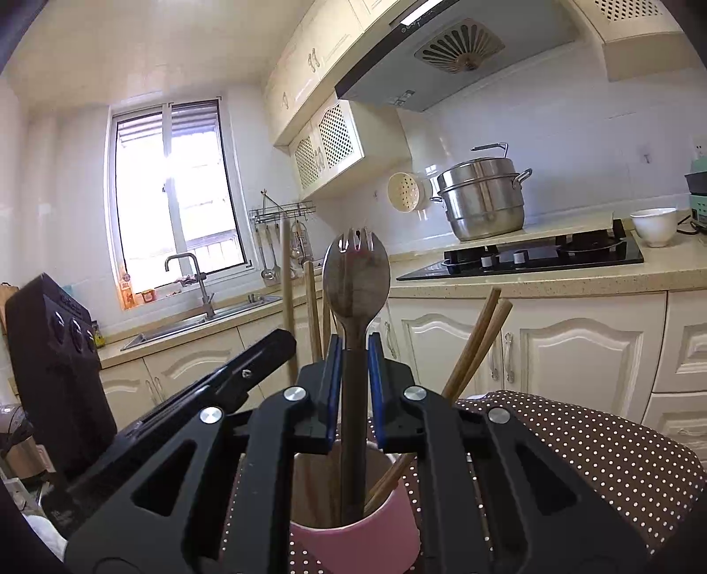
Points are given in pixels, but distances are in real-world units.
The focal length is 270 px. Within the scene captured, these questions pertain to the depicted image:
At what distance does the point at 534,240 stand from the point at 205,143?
6.516 ft

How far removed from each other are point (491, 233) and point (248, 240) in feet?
4.675

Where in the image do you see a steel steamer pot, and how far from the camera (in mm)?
[482,198], 744 mm

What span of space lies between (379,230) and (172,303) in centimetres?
136.4

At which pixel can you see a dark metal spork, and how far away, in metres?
(356, 273), 0.136 metres

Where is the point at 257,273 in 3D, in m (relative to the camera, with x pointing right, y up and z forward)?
(-0.615, -0.003, 1.643)

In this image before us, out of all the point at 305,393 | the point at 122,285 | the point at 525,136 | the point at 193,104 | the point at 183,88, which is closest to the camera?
the point at 305,393

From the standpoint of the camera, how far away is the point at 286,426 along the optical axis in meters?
0.063

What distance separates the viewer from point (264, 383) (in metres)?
1.022

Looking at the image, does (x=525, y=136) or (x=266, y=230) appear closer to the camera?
(x=525, y=136)

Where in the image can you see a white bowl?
(654,225)

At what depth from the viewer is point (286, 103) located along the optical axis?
1.410 m

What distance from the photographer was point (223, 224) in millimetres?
1632

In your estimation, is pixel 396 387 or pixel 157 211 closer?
pixel 396 387

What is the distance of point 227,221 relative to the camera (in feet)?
5.399

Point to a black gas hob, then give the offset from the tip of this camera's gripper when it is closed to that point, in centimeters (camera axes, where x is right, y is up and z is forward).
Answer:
[530, 256], offset (46.6, 8.0, 48.4)

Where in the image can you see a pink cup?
(354,543)

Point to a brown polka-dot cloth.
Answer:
[597, 450]

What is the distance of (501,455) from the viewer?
0.049 meters

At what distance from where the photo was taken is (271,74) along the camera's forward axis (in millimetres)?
1494

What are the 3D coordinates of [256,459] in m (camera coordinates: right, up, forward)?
(-0.023, -0.043, 0.049)

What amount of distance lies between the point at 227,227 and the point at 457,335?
154.9cm

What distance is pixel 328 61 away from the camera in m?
0.988
